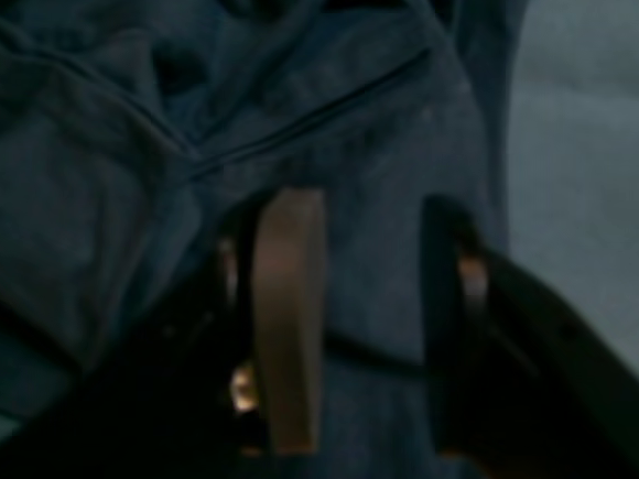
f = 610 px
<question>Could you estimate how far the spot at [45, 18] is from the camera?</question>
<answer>18.8 cm, roughly.</answer>
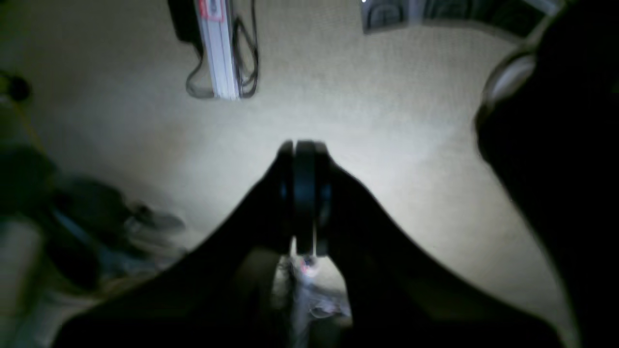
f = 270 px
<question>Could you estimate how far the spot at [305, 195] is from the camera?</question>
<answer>9.4 cm, roughly.</answer>
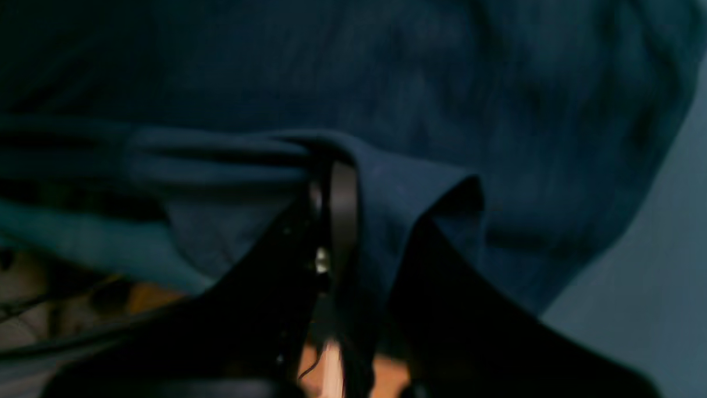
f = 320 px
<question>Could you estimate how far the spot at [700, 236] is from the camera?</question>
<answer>11.9 cm, roughly.</answer>
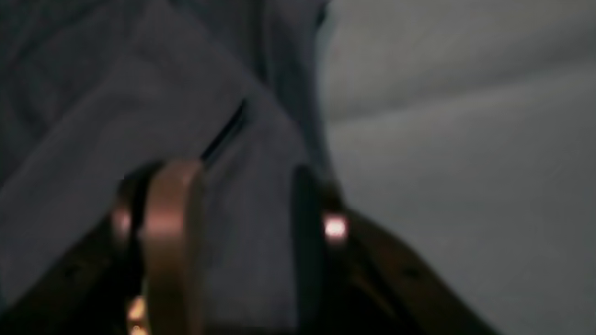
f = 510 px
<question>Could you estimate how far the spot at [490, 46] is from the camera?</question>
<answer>17.8 cm, roughly.</answer>
